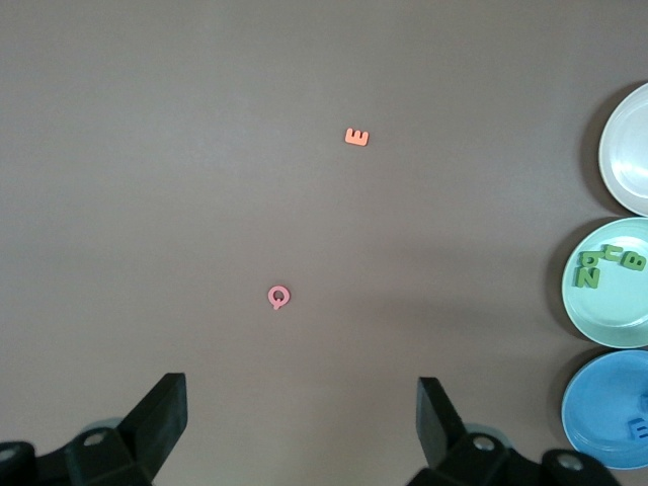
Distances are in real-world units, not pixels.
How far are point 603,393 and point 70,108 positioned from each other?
95.0 cm

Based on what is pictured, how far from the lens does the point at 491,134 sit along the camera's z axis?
22.72 inches

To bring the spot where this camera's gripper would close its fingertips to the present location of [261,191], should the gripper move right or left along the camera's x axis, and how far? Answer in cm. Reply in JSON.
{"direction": "left", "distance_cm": 9.0}

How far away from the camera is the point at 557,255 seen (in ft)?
1.96

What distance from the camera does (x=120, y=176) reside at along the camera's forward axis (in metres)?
0.61

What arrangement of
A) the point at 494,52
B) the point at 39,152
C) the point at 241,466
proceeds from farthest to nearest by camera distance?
the point at 241,466
the point at 39,152
the point at 494,52

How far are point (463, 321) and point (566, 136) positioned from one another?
316 millimetres

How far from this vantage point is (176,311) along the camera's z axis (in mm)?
636

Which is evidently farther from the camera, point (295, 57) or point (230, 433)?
point (230, 433)

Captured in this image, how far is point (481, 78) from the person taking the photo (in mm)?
567

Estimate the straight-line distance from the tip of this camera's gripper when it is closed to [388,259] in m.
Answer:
0.46

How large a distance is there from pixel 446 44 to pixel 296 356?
20.74 inches

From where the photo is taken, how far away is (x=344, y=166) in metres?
0.59

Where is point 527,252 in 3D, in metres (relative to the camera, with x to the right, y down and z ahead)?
(0.306, 0.008, 0.599)

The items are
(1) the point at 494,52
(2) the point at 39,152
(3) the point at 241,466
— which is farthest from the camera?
(3) the point at 241,466

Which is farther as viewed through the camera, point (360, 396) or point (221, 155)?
point (360, 396)

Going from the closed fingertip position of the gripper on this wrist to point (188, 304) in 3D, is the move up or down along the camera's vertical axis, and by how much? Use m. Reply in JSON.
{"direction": "down", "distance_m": 0.030}

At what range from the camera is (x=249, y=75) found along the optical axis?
58.0 centimetres

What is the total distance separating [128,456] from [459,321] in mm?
586

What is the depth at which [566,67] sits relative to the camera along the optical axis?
0.56 metres

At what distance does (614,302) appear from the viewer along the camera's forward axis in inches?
23.52

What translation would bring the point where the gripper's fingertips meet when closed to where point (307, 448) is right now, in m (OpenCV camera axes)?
(-0.023, 0.277, 0.495)

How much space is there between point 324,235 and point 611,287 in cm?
44.6

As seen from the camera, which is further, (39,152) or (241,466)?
(241,466)

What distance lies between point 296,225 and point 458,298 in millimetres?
277

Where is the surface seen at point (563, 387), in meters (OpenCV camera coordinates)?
(0.380, 0.225, 0.626)

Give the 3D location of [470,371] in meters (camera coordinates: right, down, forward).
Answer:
(0.230, 0.199, 0.629)
